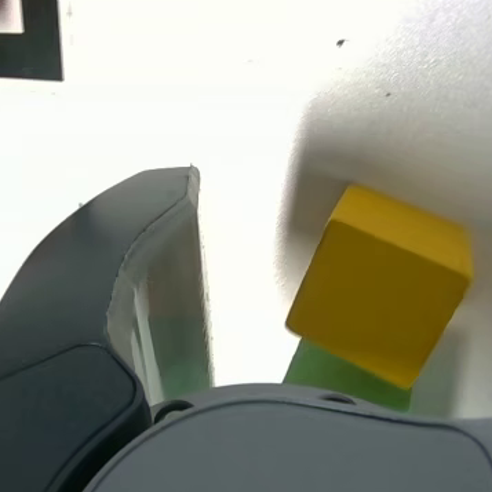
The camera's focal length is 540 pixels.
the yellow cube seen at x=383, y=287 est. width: 3.9 cm
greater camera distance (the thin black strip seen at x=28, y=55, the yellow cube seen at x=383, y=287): The thin black strip
